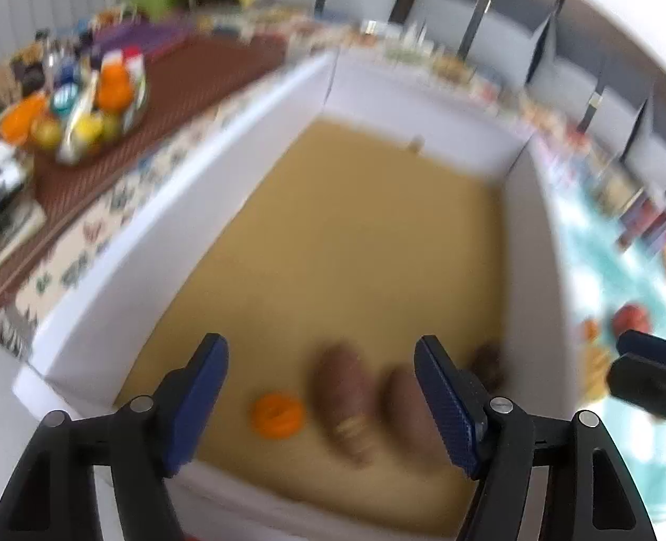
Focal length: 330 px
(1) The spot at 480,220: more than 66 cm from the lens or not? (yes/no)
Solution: No.
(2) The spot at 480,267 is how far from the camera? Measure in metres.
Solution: Around 0.34 m.
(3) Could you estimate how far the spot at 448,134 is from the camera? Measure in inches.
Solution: Around 16 in.
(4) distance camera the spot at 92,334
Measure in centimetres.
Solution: Around 15 cm.
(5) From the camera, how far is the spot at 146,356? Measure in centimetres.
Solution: Around 22 cm.
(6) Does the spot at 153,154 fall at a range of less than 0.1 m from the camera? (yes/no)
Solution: No.
